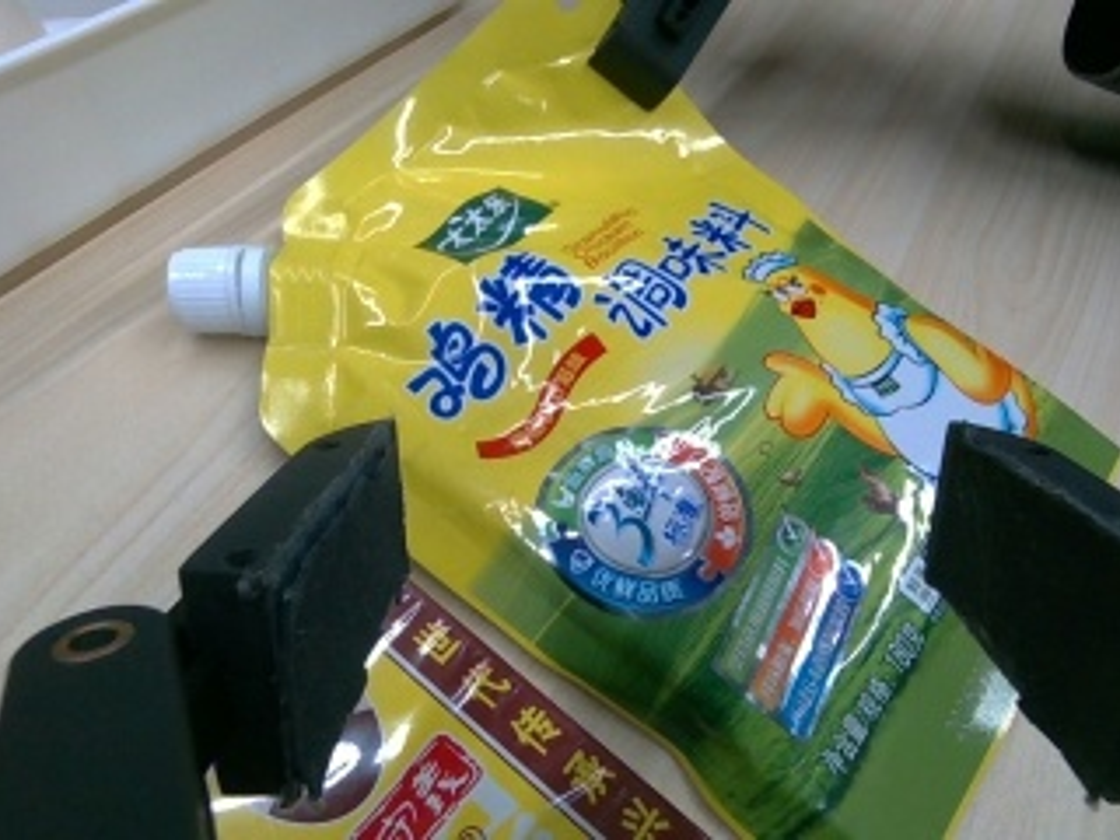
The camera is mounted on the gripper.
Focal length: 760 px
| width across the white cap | 0.8 in |
